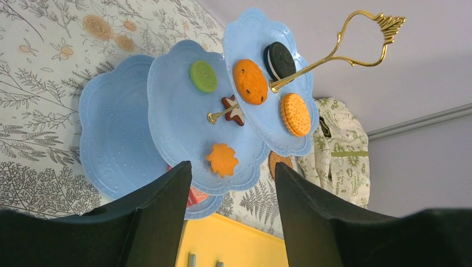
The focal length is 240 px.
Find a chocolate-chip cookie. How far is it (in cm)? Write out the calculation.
Pixel: (249, 82)
Edges: (240, 60), (260, 104)
Size in the image = √((260 - 240)² + (104 - 60)²) = 48 px
Real size ≈ 4.3 cm
Distance = focal length × real size / size in the image = 240 × 4.3 / 48 = 21.5 cm
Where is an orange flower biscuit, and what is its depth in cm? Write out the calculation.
Pixel: (222, 159)
Edges: (211, 152), (234, 168)
Size in the image = √((234 - 211)² + (168 - 152)²) = 28 px
Real size ≈ 3.6 cm
Distance = focal length × real size / size in the image = 240 × 3.6 / 28 = 30.9 cm
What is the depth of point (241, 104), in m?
0.20
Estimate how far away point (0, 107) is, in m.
0.24
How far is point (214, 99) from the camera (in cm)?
32.6
